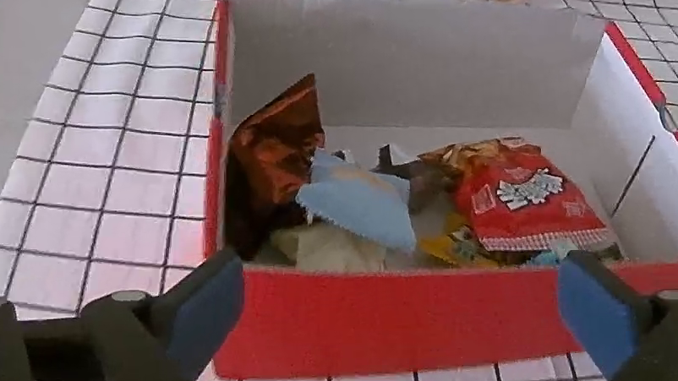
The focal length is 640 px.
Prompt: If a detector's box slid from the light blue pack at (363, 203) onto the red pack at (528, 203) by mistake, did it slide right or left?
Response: Right

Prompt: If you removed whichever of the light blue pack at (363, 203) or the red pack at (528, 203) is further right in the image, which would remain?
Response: The light blue pack

